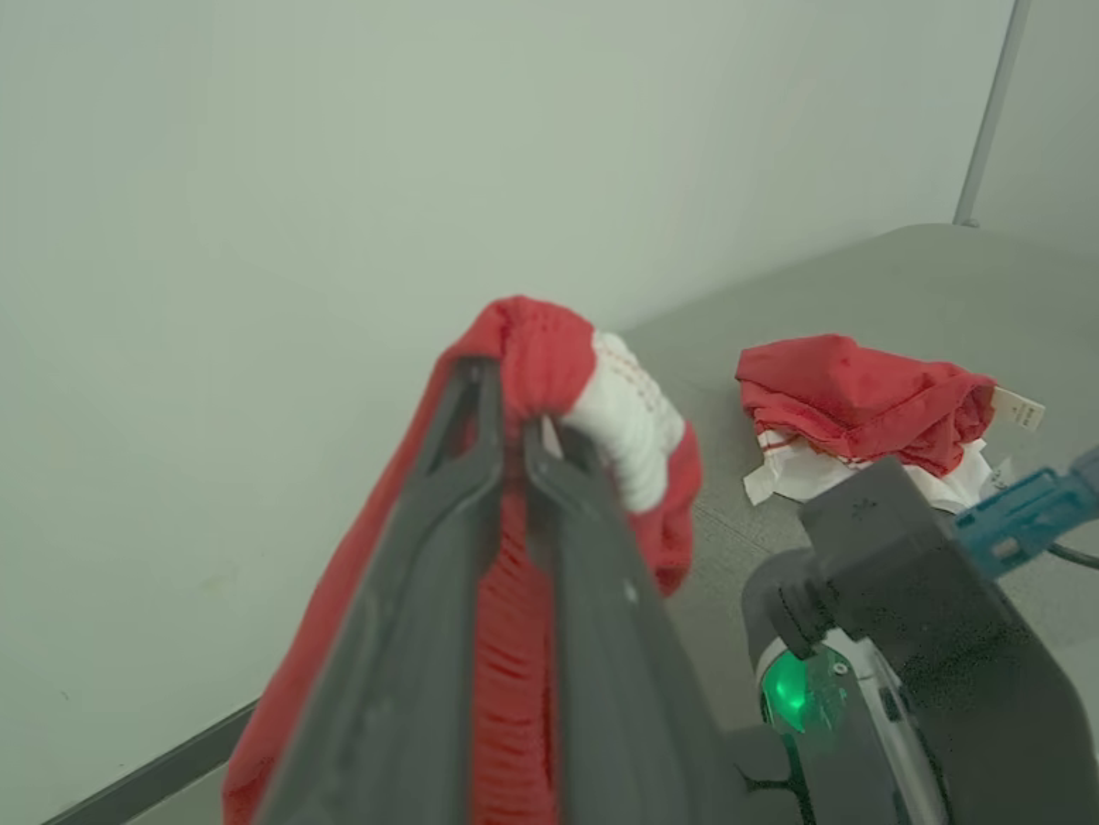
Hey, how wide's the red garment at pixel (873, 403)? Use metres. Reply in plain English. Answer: The span of the red garment at pixel (873, 403) from edge to edge is 0.076 metres.
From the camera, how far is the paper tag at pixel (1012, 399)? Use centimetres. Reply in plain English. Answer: Along the camera's viewing axis, the paper tag at pixel (1012, 399) is 44.0 centimetres out.
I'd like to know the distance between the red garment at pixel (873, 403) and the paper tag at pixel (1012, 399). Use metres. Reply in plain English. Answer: Between the red garment at pixel (873, 403) and the paper tag at pixel (1012, 399), the distance is 0.087 metres.
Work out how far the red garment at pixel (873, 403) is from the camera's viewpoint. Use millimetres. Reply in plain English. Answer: The red garment at pixel (873, 403) has a depth from the camera of 454 millimetres.
